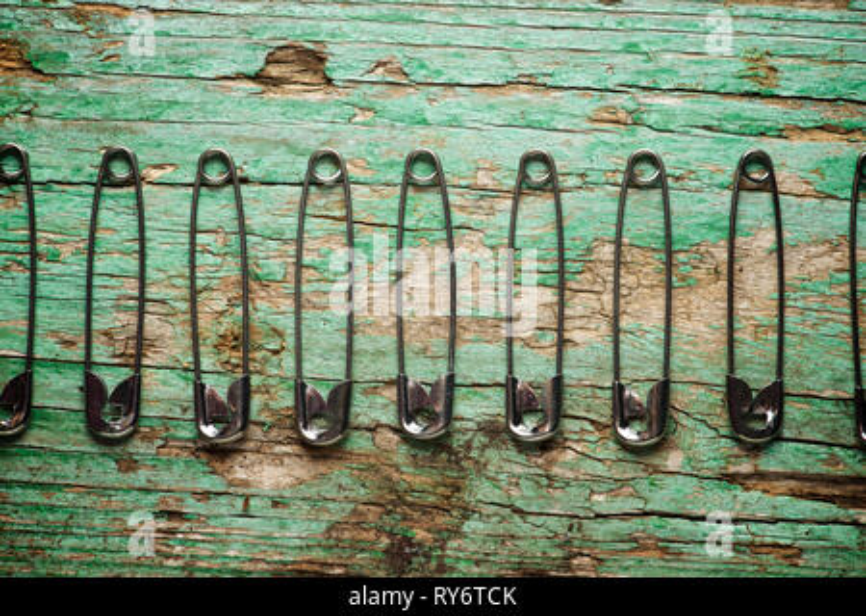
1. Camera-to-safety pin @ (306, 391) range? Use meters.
0.085 m
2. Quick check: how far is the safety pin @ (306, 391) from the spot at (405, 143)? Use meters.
0.035 m
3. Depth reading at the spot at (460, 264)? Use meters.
0.087 m
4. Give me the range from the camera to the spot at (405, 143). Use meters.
0.087 m
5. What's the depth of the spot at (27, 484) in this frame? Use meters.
0.087 m
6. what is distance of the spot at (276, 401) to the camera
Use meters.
0.087 m
